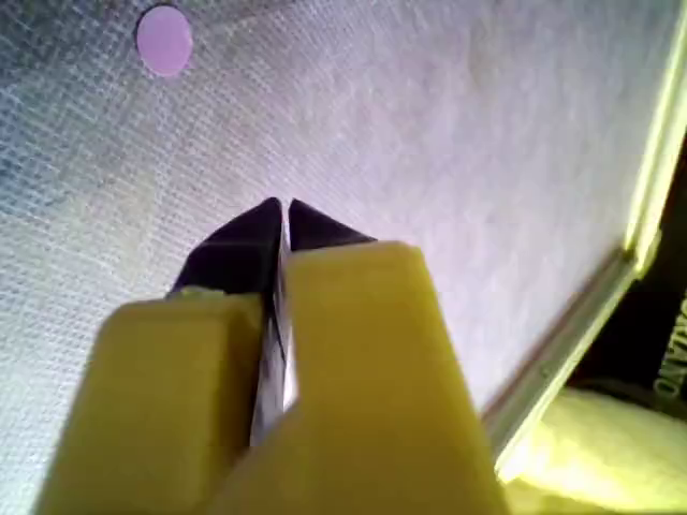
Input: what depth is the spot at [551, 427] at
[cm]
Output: 53.9 cm.
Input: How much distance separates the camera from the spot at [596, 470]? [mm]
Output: 523 mm.
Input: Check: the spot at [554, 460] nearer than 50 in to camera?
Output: Yes.
